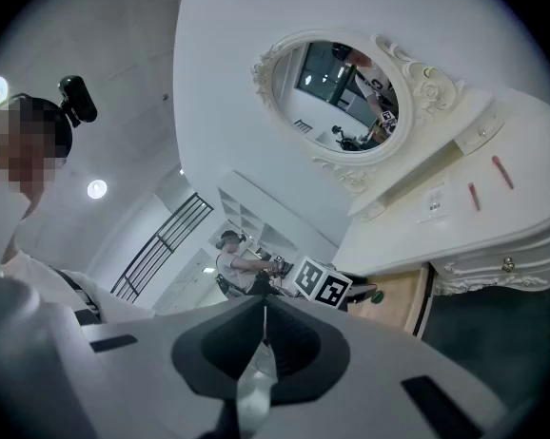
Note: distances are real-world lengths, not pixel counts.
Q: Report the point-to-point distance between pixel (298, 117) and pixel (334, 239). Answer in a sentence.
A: The actual distance between pixel (298, 117) and pixel (334, 239) is close to 4.37m.
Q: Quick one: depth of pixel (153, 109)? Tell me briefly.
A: By my estimate, pixel (153, 109) is 2.54m from the camera.
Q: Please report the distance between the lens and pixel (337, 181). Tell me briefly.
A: In camera coordinates, pixel (337, 181) has a depth of 0.76m.
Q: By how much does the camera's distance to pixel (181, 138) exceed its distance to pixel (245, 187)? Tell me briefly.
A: In this image, pixel (181, 138) is behind pixel (245, 187) by roughly 0.23m.
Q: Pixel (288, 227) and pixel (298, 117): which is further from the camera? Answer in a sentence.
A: Of pixel (288, 227) and pixel (298, 117), the one sitting further away is pixel (298, 117).
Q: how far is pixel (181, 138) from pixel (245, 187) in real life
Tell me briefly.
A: Straight-line distance, pixel (245, 187) to pixel (181, 138): 1.34m.
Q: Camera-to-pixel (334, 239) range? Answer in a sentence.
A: Seen from the camera, pixel (334, 239) lies at a depth of 1.29m.
